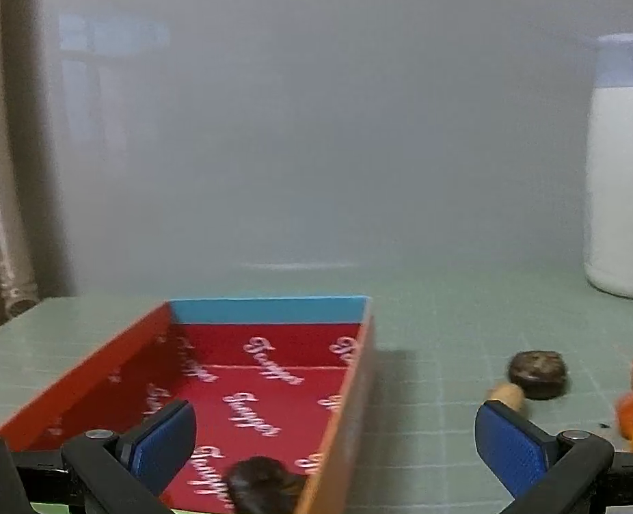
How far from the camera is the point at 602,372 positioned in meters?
0.323

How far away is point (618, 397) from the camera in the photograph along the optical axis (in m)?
0.287

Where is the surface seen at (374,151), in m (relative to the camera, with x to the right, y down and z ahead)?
(0.068, -0.126, 0.598)

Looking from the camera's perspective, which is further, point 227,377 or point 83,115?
point 83,115

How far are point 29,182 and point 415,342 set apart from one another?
2.133ft

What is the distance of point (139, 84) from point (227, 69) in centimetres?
13.3

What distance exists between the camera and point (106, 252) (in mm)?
715

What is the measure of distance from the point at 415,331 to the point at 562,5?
42.5 centimetres

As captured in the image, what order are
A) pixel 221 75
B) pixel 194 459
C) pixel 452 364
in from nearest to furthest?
pixel 194 459 → pixel 452 364 → pixel 221 75

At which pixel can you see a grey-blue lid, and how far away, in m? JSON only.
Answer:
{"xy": [619, 63], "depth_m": 0.409}

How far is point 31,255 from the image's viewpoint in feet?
2.456

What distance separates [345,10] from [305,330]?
401mm

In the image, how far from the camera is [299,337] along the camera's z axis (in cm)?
38.8

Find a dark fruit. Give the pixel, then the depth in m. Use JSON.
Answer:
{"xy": [262, 489], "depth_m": 0.207}

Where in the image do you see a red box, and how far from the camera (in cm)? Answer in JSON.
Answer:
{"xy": [262, 399], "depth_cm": 35.0}

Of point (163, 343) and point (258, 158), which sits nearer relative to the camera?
point (163, 343)

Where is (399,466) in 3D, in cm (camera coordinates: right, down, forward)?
(4.5, 11.5, 26.3)

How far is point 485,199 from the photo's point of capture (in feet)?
1.901

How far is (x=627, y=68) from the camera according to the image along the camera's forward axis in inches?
15.88

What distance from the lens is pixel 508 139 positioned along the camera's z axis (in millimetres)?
558
